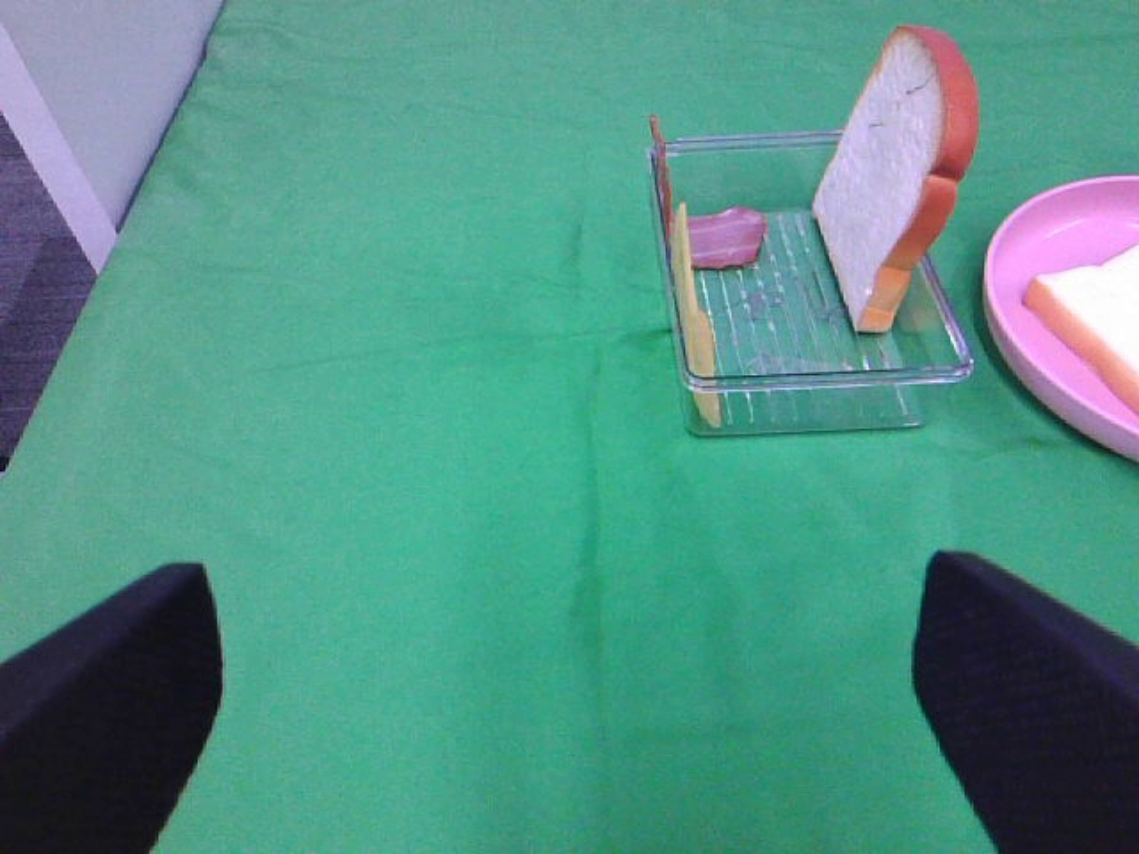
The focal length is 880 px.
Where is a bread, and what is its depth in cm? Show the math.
Pixel: (887, 187)
Opposite edges: (843, 294), (954, 43)
Apparent span = √((954 − 843)² + (294 − 43)²) = 274 px
Actual span ≈ 13.4 cm
Distance = focal length × actual span / apparent span = 880 × 13.4 / 274 = 43.0 cm
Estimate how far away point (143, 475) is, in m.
0.43
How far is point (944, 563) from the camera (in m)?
0.11
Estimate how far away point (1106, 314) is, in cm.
45.0
